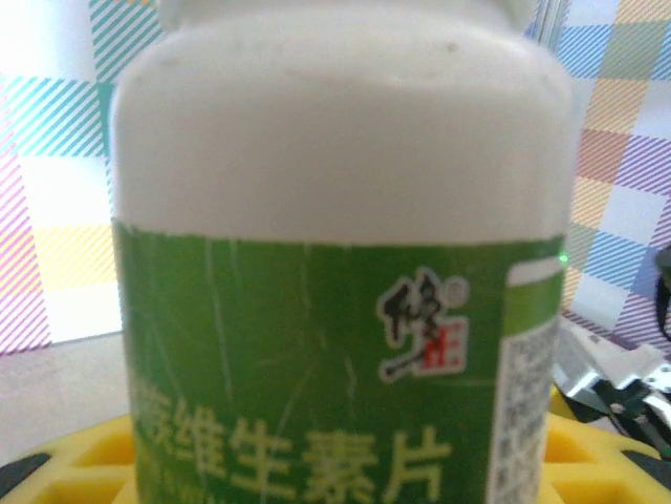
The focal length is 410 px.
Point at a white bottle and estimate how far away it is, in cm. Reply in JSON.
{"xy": [343, 172], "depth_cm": 4.3}
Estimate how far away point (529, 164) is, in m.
0.05
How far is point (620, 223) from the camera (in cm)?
74.4
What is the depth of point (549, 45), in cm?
79.8
